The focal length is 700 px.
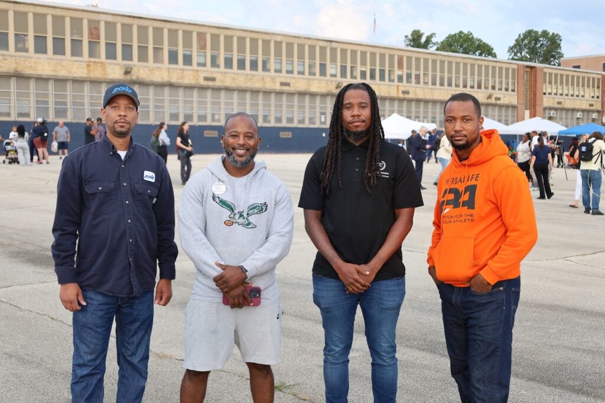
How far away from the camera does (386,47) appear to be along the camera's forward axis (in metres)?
60.9

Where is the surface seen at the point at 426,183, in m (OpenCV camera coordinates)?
(3.90, -0.56, 22.03)

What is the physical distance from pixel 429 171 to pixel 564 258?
64.4ft

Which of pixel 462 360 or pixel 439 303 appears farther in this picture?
pixel 439 303

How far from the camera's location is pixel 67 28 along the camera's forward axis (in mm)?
45406

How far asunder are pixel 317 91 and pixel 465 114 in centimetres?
5411

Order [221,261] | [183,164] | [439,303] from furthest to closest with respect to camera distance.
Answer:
[183,164], [439,303], [221,261]

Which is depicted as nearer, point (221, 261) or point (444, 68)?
point (221, 261)

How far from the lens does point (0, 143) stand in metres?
42.6

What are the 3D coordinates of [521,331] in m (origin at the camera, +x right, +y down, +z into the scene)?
(1.86, 1.11, 5.97)

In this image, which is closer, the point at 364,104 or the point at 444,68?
the point at 364,104

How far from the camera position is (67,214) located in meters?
3.54

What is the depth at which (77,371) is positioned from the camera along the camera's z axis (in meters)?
3.56

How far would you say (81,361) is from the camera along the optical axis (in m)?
3.56

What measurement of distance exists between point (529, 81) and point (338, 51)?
25.5 m

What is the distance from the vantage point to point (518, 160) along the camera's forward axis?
798 inches

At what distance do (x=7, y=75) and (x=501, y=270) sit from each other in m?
45.0

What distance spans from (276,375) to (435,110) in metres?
61.4

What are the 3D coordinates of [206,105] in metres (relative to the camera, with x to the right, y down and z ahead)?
(-7.02, -7.04, 51.34)

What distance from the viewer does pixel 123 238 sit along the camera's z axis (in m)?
3.58

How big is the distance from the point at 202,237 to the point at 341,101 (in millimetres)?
1062

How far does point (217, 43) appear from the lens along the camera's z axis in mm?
52000

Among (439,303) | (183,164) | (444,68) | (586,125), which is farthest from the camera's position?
(444,68)
